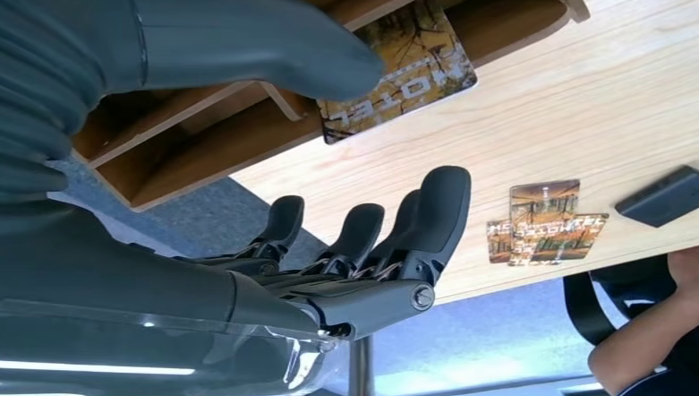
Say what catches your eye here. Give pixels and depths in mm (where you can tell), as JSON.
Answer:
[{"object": "rack", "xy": [204, 133]}, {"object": "card", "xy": [399, 68], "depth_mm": 160}]

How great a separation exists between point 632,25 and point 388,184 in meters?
0.202

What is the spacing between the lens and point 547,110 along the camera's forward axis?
0.965ft

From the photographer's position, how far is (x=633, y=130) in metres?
0.313

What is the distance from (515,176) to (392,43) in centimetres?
22.6

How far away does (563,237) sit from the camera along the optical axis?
0.419m

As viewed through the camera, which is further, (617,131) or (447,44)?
(617,131)

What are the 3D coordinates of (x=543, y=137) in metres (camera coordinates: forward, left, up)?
(0.313, -0.160, 0.050)

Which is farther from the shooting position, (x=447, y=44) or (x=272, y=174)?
(x=272, y=174)

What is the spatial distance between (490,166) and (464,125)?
0.184 ft

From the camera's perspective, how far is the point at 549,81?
0.900 ft

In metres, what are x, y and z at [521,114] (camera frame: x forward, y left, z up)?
(0.294, -0.132, 0.064)

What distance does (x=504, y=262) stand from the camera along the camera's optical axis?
0.447 metres

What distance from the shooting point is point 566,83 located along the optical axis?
0.908 feet

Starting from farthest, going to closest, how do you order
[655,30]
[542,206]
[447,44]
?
[542,206] > [655,30] > [447,44]

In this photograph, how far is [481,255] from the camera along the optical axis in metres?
0.434

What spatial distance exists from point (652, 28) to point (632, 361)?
0.611 meters

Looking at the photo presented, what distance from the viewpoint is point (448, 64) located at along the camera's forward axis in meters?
0.150
